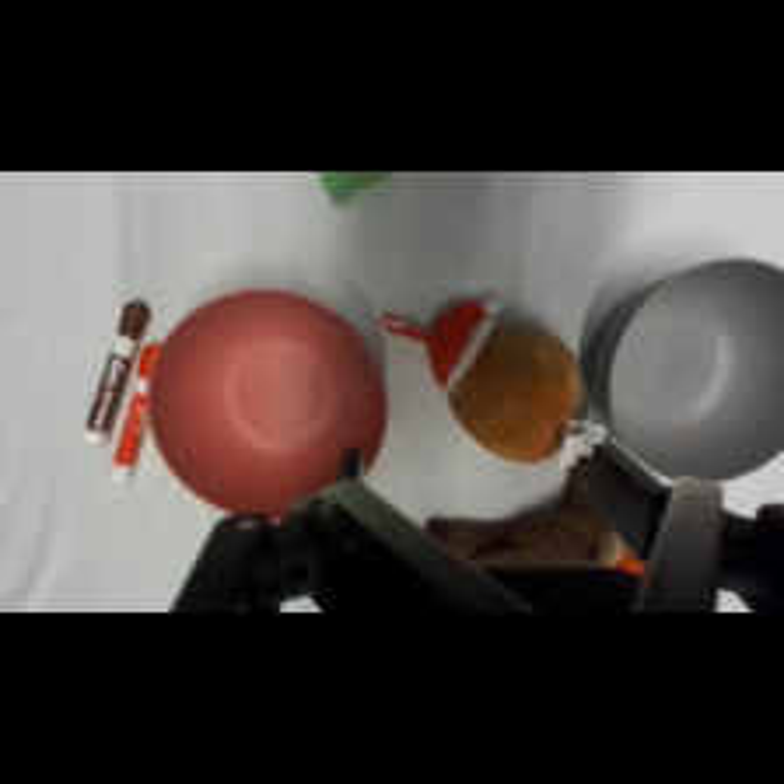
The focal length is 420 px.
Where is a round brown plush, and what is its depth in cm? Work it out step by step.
Position in the image: (519, 397)
Edge pixels: (490, 450), (546, 338)
Span in the image = sqrt((546 - 490)^2 + (450 - 338)^2) = 125 px
True span ≈ 9.5 cm
Depth = focal length * true span / span in the image = 420 * 9.5 / 125 = 31.9 cm
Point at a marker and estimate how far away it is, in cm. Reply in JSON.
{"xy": [124, 470], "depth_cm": 36.2}
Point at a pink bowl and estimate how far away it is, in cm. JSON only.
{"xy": [257, 397], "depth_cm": 36.5}
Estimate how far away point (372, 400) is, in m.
0.336
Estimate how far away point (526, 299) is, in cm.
36.6
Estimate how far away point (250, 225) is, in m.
0.341
